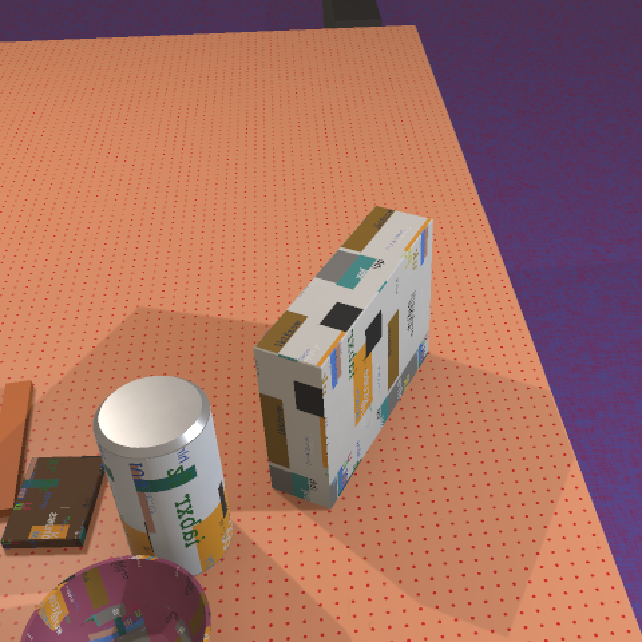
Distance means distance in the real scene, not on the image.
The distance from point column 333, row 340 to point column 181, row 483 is 12.2 cm.
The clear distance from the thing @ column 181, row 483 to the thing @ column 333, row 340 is 3.7 cm.
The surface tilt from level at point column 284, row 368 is 90 degrees.
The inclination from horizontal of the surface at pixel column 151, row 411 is 0 degrees.
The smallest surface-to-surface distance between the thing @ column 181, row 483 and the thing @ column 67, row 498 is 3.2 cm.
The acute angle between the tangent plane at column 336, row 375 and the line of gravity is 0 degrees.
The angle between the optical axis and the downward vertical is 51 degrees.
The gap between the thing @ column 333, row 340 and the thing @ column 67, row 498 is 12.0 cm.
